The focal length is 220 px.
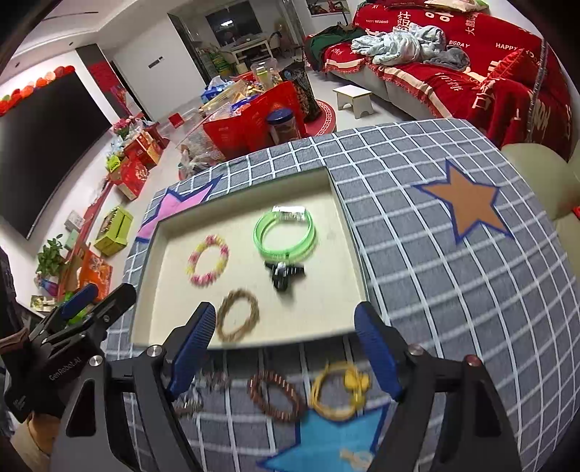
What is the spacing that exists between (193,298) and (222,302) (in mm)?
48

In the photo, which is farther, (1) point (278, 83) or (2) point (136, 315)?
(1) point (278, 83)

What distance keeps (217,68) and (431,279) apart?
612.7cm

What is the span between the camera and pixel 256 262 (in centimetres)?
26.8

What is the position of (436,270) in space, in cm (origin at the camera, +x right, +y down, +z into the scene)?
(16.1, 2.4, 19.6)

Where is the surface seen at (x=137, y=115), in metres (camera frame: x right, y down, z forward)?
(-2.254, -2.041, 2.425)

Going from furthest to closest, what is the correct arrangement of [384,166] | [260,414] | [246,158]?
[246,158]
[384,166]
[260,414]

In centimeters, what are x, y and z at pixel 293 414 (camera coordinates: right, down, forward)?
(0.8, 14.6, 15.8)

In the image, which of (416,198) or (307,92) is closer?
(416,198)

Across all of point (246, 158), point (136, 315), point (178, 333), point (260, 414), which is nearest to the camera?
point (178, 333)

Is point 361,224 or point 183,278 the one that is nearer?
point 361,224

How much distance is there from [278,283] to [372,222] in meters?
0.133

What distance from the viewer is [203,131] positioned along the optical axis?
0.718 m

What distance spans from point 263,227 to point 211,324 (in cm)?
19.0

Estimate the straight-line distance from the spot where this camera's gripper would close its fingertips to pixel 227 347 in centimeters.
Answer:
9.6

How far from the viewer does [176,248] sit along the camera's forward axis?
13.08 inches

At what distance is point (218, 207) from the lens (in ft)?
1.052

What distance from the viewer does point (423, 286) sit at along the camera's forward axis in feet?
0.632

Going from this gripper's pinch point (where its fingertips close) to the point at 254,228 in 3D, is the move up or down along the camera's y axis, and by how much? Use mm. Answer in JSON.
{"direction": "up", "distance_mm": 64}

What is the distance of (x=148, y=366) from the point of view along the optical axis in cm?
6.3

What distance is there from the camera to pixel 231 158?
742 mm

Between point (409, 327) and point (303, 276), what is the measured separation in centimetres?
12.3

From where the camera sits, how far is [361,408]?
152mm

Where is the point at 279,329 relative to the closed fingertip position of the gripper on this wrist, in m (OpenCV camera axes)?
(-0.006, 0.045, 0.086)

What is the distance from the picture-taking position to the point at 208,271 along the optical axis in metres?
0.283

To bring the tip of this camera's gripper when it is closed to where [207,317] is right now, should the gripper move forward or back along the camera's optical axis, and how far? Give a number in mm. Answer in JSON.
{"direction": "back", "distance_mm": 24}

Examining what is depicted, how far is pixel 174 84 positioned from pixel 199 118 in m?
4.064
